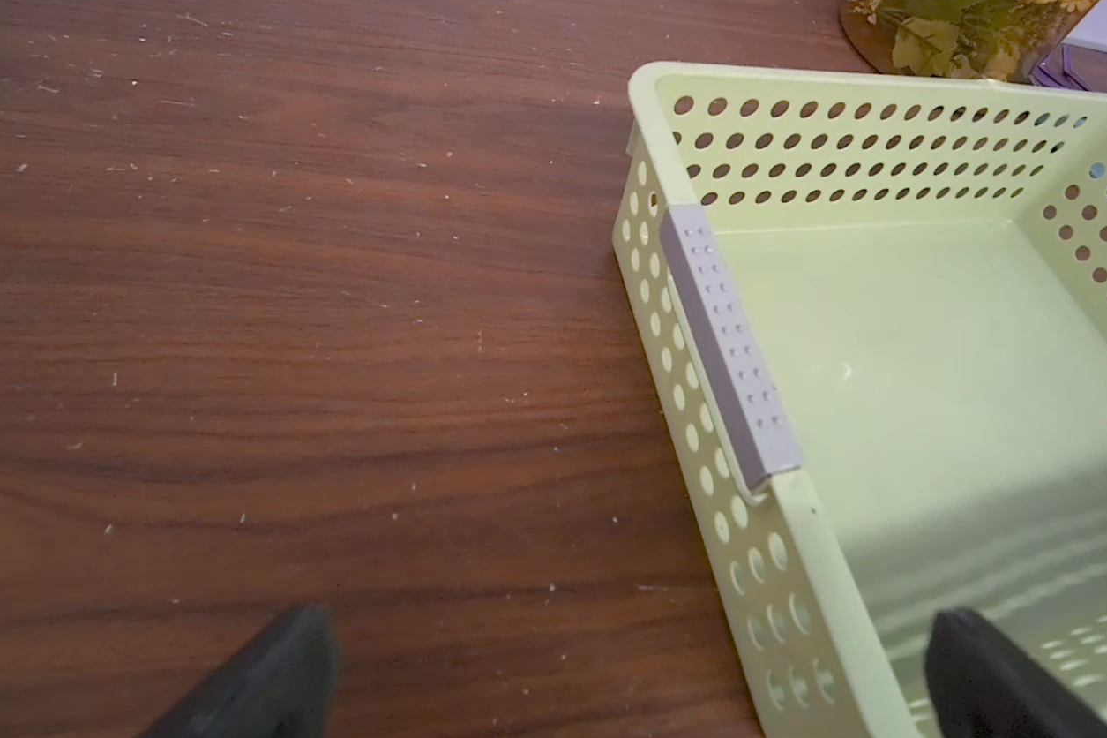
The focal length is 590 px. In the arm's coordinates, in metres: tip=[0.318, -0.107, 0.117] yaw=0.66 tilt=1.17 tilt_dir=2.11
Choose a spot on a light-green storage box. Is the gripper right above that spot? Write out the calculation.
Light-green storage box: at (971, 412)
Spot straight below the gripper: (538, 704)
Gap right in the image ~ 0.191 m
Gap up in the image ~ 0.110 m
Image right, in the arm's axes = (cos(yaw), sin(yaw)) = (cos(0.66), sin(0.66)) = (0.790, 0.613)
Image up, in the arm's axes = (-sin(yaw), cos(yaw)) = (-0.613, 0.790)
Move = gap right * image right + gap up * image up = 0.191 * (0.790, 0.613) + 0.110 * (-0.613, 0.790) = (0.083, 0.204) m
New position = tip + move = (0.318, -0.107) + (0.083, 0.204) = (0.401, 0.097) m
Length of the move = sqrt(0.083**2 + 0.204**2) = 0.220 m
Lined up (within 0.02 m)? 0.220 >= 0.02, so no
